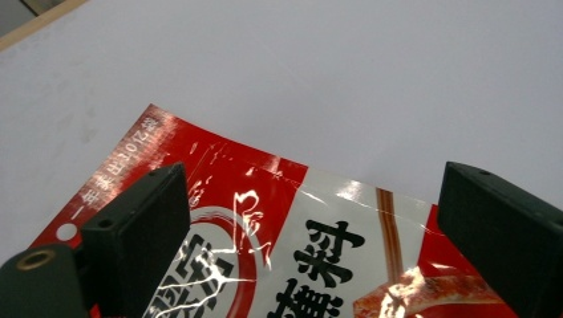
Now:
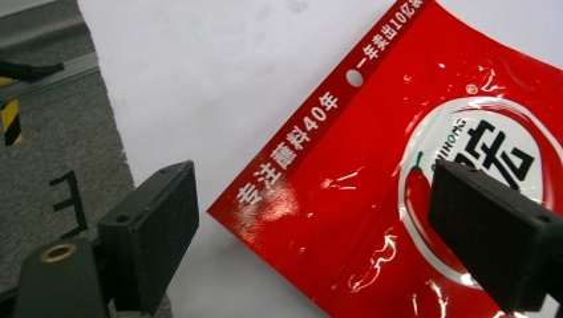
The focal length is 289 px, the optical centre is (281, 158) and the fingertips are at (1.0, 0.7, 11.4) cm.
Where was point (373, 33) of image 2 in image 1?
[98, 174]
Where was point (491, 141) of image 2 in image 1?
[200, 255]
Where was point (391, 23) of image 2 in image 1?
[120, 156]
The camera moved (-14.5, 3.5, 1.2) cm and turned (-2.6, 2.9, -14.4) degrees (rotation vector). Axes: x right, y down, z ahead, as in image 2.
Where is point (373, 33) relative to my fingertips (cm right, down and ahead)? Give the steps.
In image 1: (98, 174)
Lens distortion: small
Without the rotation = (98, 174) rotated by (2.6, -2.9, 14.4) degrees = (80, 112)
Shift in x = 80 − 373 = -293 px
Pixels from centre = 80 − 281 = -201 px
Depth = (focal length × move right − pixels from centre × move ahead) / shift = (289 × (-14.5) − (-201) × 1.2) / (-293) = (-4190.5 − (-241.2)) / (-293) = -3949.3 / (-293) = 13.5 cm
Right of the camera = (x − centre x) × depth / focal length = (373 − 281) × 13.5 / 289 = 4.3 cm
Down from the camera = (y − centre y) × depth / focal length = (33 − 158) × 13.5 / 289 = -5.8 cm
Offset = (right, down, depth) − fingertips = (4.3, -5.8, 13.5) − (1.0, 0.7, 11.4) = (3.3, -6.5, 2.1) cm
Would the fingertips close on that exact spot? no
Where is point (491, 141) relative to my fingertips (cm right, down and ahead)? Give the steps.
In image 1: (200, 255)
Lens distortion: small
Without the rotation = (200, 255) rotated by (2.6, -2.9, 14.4) degrees = (165, 217)
Shift in x = 165 − 491 = -326 px
Pixels from centre = 165 − 281 = -116 px
Depth = (focal length × move right − pixels from centre × move ahead) / shift = (289 × (-14.5) − (-116) × 1.2) / (-326) = (-4190.5 − (-139.2)) / (-326) = -4051.3 / (-326) = 12.4 cm
Right of the camera = (x − centre x) × depth / focal length = (491 − 281) × 12.4 / 289 = 9.0 cm
Down from the camera = (y − centre y) × depth / focal length = (141 − 158) × 12.4 / 289 = -0.7 cm
Offset = (right, down, depth) − fingertips = (9.0, -0.7, 12.4) − (1.0, 0.7, 11.4) = (8.0, -1.4, 1.0) cm
Would the fingertips close on that exact spot? no
